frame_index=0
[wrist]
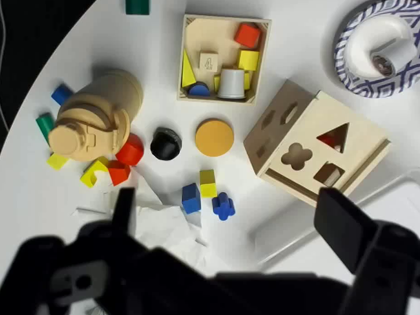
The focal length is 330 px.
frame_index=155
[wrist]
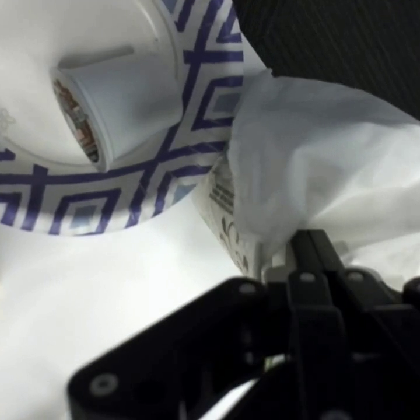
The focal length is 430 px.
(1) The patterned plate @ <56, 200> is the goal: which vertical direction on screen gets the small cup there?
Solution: Down.
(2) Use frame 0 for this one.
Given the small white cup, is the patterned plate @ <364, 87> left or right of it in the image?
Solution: Right.
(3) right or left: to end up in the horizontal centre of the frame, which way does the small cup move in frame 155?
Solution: Right.
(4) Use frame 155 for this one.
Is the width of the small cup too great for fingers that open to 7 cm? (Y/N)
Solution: N.
